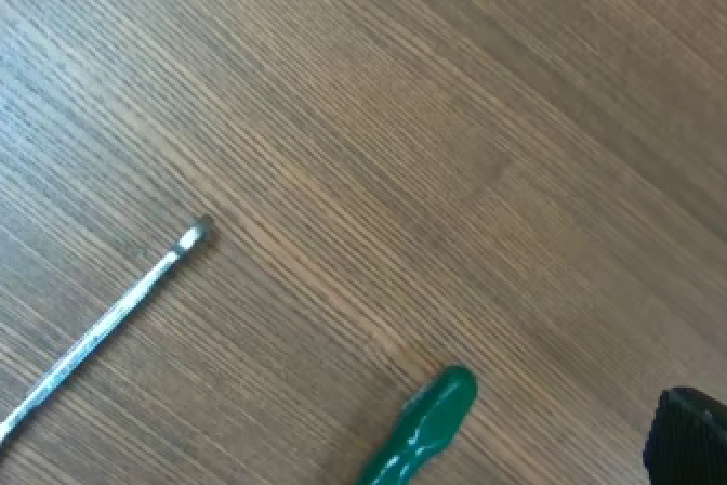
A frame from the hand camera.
Query: If you kept only the pixel columns with index above width / 2, would the thin metal shaft at column 200, row 232 still be visible?
Result: no
Query: To separate the green-handled screwdriver at column 435, row 410 from the gripper, is it good advice to move the green-handled screwdriver at column 435, row 410 toward the camera image's left?
Result: no
Query: With pixel rows counted downward from the top edge, which has the larger row number, the green-handled screwdriver at column 435, row 410 or the thin metal shaft at column 200, row 232?
Result: the green-handled screwdriver
Query: If a bug swapped left and right in a detector, which object would it wrongly call the left one, the thin metal shaft at column 200, row 232 or the green-handled screwdriver at column 435, row 410?
Result: the green-handled screwdriver
